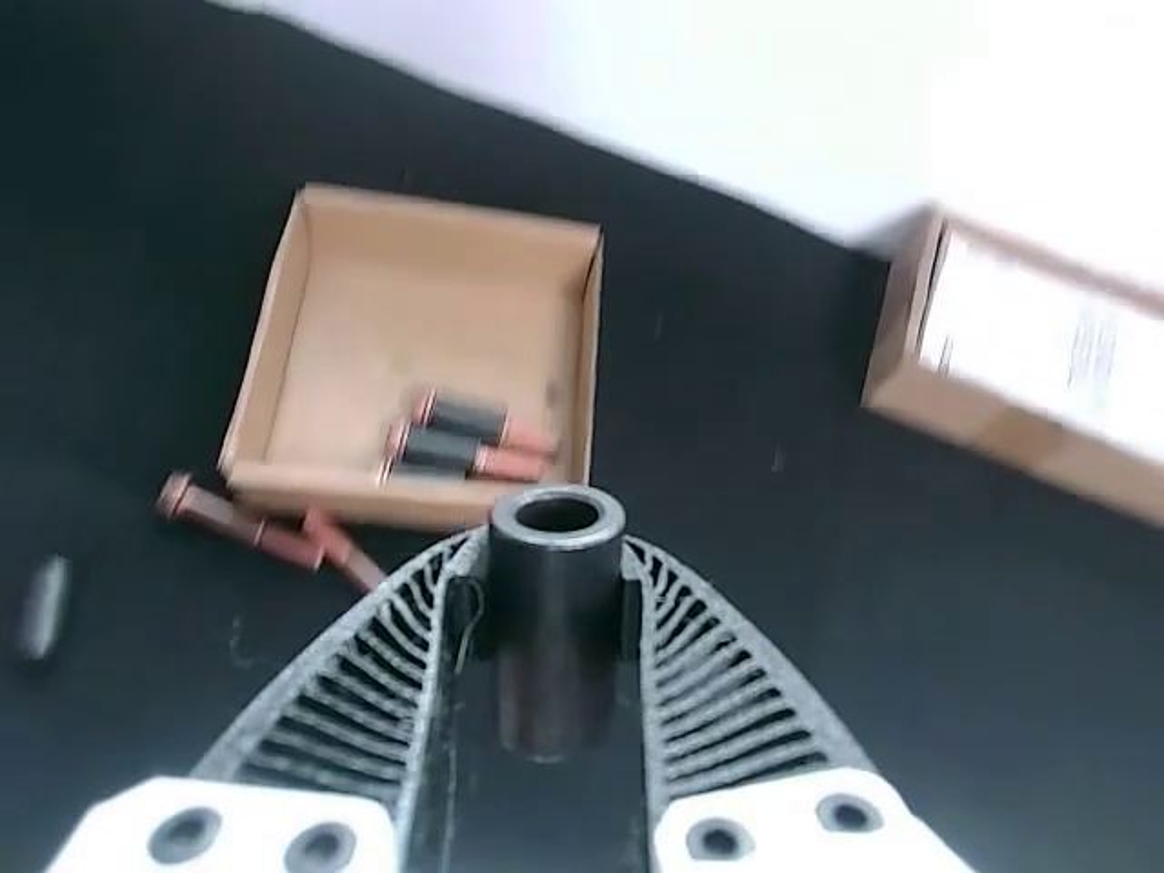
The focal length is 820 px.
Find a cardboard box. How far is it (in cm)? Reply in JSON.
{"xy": [1015, 353], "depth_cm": 45.1}
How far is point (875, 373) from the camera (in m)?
0.463
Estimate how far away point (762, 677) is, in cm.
9.8
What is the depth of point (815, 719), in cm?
9.0
